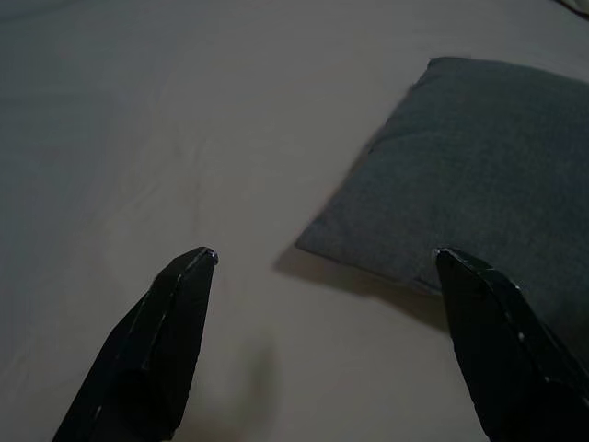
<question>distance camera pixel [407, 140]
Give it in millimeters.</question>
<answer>About 314mm.</answer>
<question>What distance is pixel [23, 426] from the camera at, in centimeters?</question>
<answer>Its depth is about 28.6cm.</answer>
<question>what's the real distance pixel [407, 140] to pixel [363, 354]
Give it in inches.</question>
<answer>Roughly 7.1in.</answer>
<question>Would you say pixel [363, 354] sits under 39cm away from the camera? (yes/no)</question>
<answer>Yes.</answer>
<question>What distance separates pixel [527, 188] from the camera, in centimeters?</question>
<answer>Depth: 26.6cm.</answer>
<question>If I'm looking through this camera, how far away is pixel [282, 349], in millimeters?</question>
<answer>It's 315mm away.</answer>
